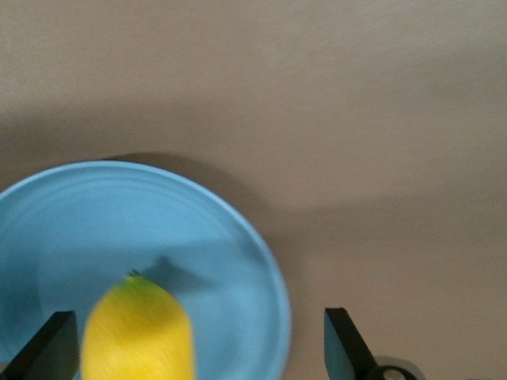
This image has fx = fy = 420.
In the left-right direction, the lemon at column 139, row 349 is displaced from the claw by thirty-four millimetres to the left.
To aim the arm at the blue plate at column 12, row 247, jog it one hundred sixteen millimetres to the left and zero millimetres up.
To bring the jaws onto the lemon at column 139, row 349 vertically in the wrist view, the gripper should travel thirty-eight millimetres down.
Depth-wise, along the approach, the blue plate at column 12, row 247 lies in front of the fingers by eighty-two millimetres.
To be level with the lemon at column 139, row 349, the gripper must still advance forty millimetres.
